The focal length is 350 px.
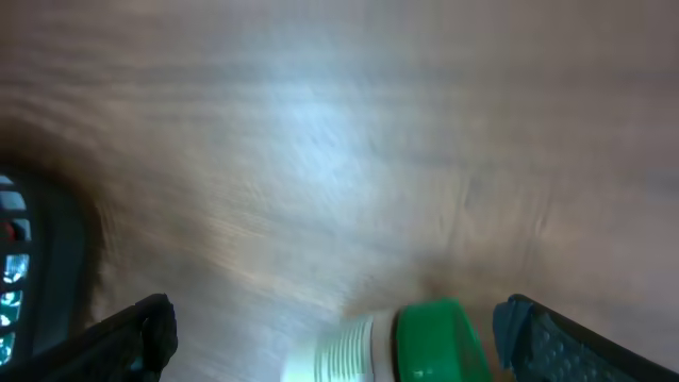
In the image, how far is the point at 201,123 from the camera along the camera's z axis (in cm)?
25.9

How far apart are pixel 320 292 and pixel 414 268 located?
2.43 inches

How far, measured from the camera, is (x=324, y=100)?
0.219 meters

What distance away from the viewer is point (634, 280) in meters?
0.154

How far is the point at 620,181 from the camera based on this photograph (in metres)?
0.157

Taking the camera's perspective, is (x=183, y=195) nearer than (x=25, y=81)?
Yes

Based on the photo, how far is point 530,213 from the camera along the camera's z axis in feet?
0.563

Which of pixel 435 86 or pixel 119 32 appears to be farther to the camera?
pixel 119 32

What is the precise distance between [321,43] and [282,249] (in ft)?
0.447

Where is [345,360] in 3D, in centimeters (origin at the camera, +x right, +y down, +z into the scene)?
(0.2, 7.3, 14.8)

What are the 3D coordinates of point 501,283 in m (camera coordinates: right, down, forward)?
(0.083, 0.048, 0.176)

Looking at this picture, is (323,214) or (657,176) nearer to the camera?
(657,176)

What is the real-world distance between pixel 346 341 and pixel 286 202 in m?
0.102

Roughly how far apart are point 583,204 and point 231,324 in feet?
0.746

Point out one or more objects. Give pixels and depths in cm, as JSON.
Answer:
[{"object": "green cap", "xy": [430, 343], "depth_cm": 13.4}]

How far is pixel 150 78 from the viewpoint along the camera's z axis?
283mm

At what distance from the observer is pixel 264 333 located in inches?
9.17

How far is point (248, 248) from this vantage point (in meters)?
0.240
